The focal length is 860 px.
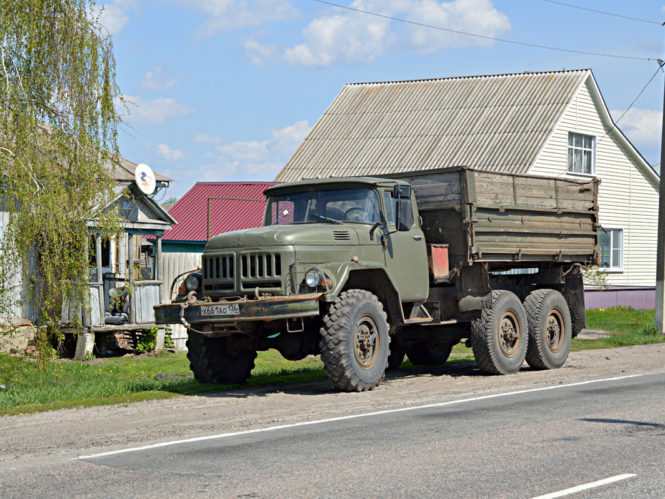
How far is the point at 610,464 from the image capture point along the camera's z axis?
264 inches

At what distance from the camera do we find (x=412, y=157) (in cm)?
2917

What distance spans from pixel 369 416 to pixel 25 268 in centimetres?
552

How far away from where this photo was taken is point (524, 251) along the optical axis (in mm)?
14116

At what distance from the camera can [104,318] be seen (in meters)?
18.5

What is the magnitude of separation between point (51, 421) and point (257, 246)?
3.31m

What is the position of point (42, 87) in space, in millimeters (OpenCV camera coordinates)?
(-3822, -2132, 11356)

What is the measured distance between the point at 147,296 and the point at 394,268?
28.6 feet

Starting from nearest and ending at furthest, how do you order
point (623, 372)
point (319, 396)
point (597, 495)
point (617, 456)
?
point (597, 495), point (617, 456), point (319, 396), point (623, 372)

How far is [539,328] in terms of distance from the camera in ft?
47.6

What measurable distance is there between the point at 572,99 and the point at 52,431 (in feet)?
75.4

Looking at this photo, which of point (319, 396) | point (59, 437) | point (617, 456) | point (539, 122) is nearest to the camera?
point (617, 456)

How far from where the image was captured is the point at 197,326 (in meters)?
11.6

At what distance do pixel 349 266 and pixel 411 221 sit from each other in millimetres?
1415

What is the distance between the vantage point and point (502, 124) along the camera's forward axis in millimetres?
28568

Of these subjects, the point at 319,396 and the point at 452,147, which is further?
the point at 452,147

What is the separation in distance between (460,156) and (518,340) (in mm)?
14635

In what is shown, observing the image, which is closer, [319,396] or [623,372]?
[319,396]

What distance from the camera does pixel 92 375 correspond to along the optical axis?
1403 centimetres

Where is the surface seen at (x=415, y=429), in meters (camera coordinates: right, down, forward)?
(0.81, 1.77, 8.39)

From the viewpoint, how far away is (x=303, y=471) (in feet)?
21.7

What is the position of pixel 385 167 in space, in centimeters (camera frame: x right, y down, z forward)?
(183, -279, 2928)

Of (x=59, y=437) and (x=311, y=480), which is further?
(x=59, y=437)
